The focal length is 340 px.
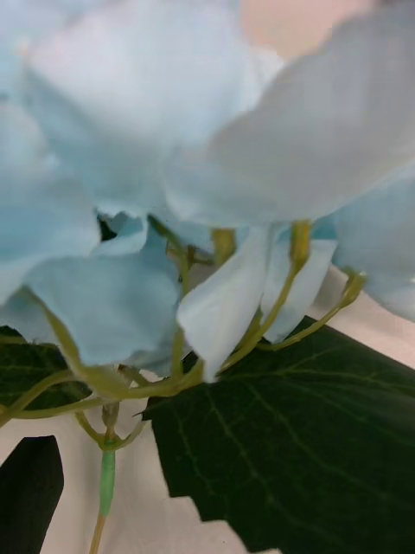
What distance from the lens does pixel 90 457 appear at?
121 mm

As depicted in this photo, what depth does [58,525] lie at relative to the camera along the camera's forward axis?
0.125 metres

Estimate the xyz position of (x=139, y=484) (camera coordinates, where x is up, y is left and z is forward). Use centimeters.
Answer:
(-7.5, 2.3, 12.3)

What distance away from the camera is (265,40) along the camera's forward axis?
3.85 inches

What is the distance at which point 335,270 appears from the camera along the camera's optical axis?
0.109 metres

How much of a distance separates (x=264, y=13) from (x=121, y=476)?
15.7 cm

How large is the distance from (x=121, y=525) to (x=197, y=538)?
0.029m

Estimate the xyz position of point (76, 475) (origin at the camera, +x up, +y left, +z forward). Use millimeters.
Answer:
(-72, 46, 122)

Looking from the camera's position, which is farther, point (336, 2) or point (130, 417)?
point (130, 417)

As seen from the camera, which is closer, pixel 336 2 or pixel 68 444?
pixel 336 2

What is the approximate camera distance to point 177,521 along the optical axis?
12.5 centimetres

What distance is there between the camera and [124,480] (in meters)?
0.122

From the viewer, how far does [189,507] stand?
0.406 feet

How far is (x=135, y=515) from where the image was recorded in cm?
12.5

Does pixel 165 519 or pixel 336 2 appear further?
pixel 165 519

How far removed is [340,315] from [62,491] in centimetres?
11.8

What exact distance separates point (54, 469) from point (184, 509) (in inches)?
1.96
